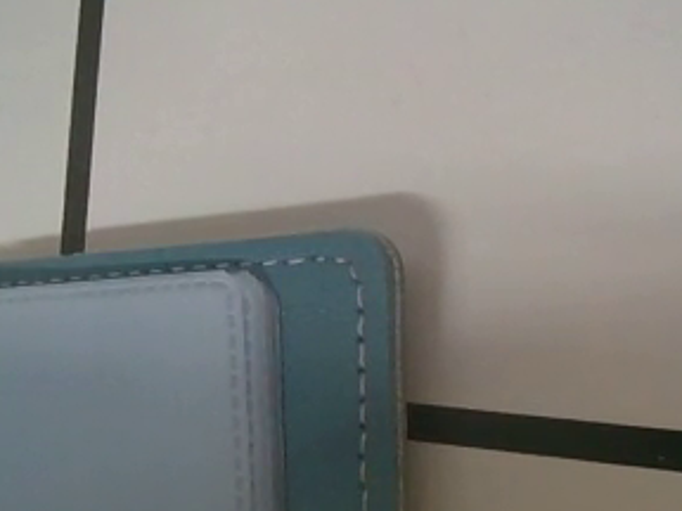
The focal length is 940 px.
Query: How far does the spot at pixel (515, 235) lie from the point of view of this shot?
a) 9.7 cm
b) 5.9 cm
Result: a) 9.7 cm
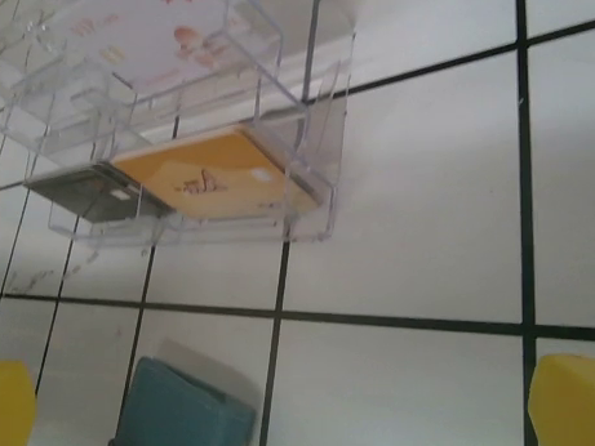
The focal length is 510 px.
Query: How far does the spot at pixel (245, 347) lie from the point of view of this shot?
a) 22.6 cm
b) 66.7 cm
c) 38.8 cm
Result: a) 22.6 cm
